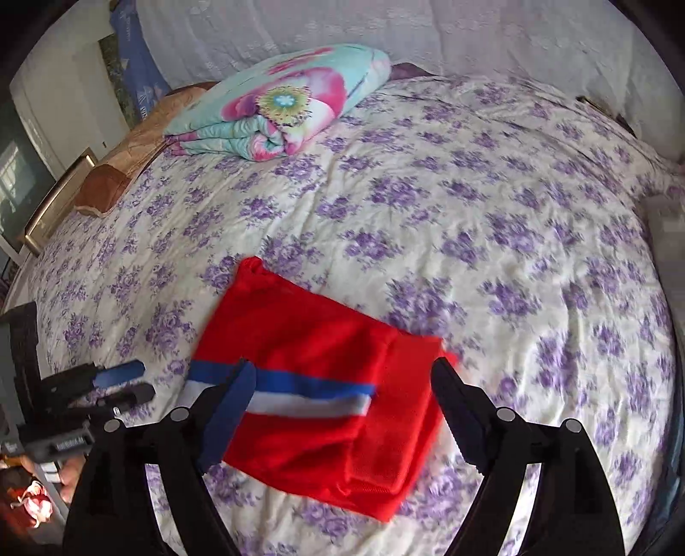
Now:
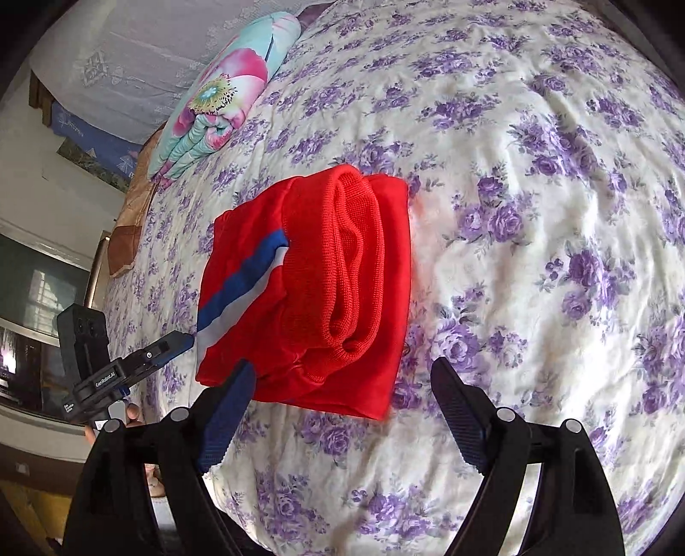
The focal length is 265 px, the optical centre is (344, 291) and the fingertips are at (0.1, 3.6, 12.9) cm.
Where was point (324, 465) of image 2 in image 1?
[319, 542]
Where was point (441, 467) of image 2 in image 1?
[415, 552]
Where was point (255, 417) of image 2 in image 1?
[245, 486]
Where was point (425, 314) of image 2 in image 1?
[435, 460]
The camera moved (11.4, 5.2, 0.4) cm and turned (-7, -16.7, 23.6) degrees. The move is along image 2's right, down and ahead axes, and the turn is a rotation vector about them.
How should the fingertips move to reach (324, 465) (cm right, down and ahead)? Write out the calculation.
Same point in image 1: (319, 542)
Lens distortion: too large to triangulate
Estimated depth ≈ 14.6 cm
Right of the camera ≈ -1.3 cm
Down from the camera ≈ 11.4 cm
Offset = (right, down, depth) - fingertips = (-1.3, 11.4, 14.6) - (0.1, 3.6, 12.9) = (-1.4, 7.8, 1.7) cm
If I closed now, would that point be between the fingertips? no
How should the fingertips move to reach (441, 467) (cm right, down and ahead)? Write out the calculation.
Same point in image 1: (415, 552)
Lens distortion: too large to triangulate
Estimated depth ≈ 11.0 cm
Right of the camera ≈ 5.1 cm
Down from the camera ≈ 9.3 cm
Offset = (right, down, depth) - fingertips = (5.1, 9.3, 11.0) - (0.1, 3.6, 12.9) = (5.0, 5.7, -1.9) cm
If I closed now, would that point be between the fingertips? no
